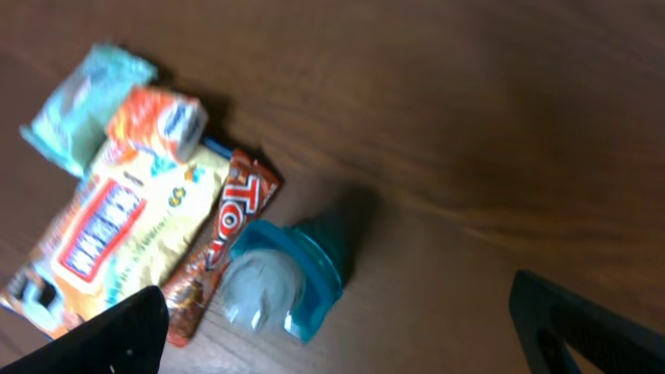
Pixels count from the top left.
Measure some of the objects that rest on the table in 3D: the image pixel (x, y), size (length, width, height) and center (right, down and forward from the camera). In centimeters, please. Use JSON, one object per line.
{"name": "light blue candy packet", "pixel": [69, 129], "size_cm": [12.7, 8.3, 3.7], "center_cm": [-23.4, -8.0, 32.3]}

